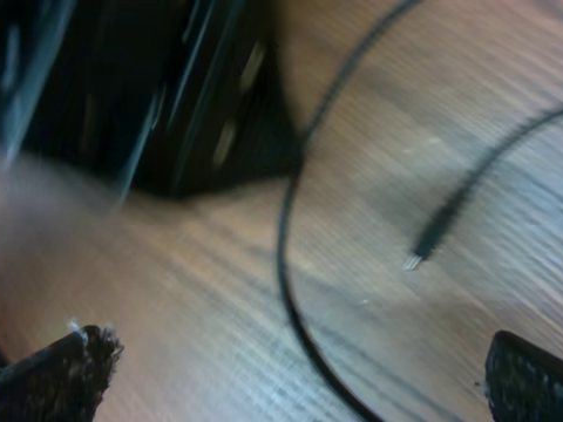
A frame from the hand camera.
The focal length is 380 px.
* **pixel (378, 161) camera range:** 177 mm
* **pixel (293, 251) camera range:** 193 mm
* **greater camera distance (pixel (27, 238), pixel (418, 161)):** Pixel (27, 238)
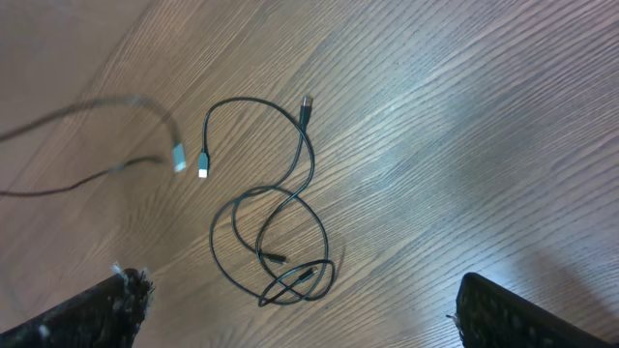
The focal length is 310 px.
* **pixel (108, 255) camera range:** 650 mm
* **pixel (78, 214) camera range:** 670 mm
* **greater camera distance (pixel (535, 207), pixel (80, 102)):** Pixel (80, 102)
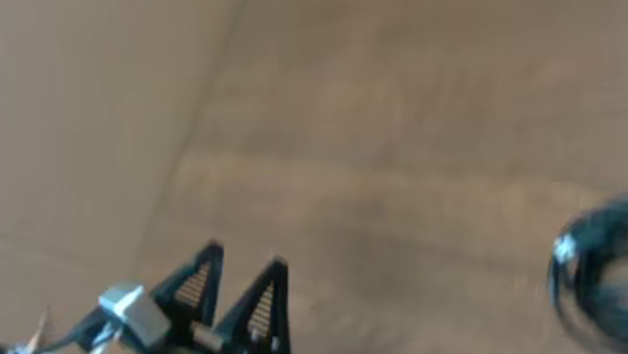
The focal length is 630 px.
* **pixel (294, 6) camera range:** 1002 mm
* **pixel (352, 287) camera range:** 666 mm
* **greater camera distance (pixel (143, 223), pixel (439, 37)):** Pixel (143, 223)
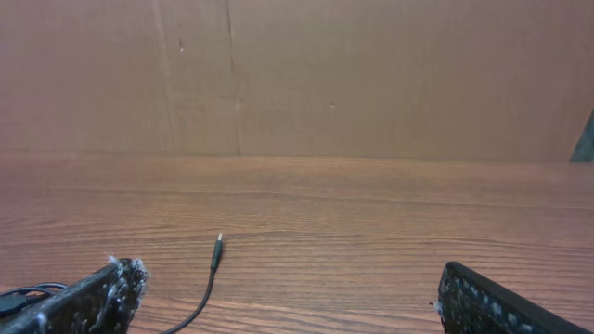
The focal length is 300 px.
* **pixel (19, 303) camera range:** 299 mm
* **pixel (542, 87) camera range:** 544 mm
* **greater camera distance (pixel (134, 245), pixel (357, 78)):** Pixel (357, 78)
